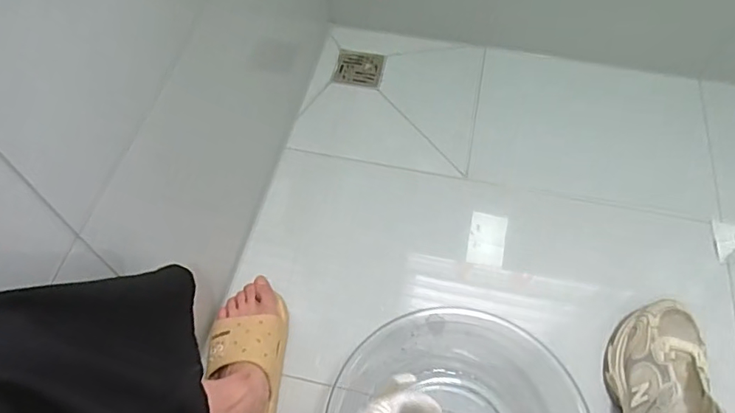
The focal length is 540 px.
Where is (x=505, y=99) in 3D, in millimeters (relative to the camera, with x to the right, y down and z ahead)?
(281, -218, 1091)

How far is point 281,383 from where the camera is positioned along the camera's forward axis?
2.618 feet

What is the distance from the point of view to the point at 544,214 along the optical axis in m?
0.983

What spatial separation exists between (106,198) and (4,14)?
7.42 inches

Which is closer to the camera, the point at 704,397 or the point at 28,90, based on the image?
the point at 28,90

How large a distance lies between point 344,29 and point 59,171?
2.953 feet

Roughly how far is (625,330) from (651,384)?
0.346 ft

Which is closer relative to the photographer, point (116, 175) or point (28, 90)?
point (28, 90)

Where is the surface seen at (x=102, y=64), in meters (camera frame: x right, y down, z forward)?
(-0.229, -0.123, 0.464)

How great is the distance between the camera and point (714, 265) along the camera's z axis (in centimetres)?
88.3

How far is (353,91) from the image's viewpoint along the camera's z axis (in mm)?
1117

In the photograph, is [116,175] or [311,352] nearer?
[116,175]

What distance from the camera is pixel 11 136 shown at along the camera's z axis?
38.3cm

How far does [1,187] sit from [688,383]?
807 millimetres

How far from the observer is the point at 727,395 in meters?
0.787

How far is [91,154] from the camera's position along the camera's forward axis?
475 millimetres

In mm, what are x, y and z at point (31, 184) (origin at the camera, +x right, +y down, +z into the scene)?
(-256, -17, 409)

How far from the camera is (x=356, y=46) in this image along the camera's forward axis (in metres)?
1.216

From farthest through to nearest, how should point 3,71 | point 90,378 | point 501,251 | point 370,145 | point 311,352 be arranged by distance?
point 370,145
point 501,251
point 311,352
point 90,378
point 3,71

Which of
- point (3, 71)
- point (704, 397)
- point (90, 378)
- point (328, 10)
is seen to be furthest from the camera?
point (328, 10)

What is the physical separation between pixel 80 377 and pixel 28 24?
0.947 ft

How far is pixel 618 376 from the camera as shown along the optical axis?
758mm

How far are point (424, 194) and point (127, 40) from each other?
0.602 metres
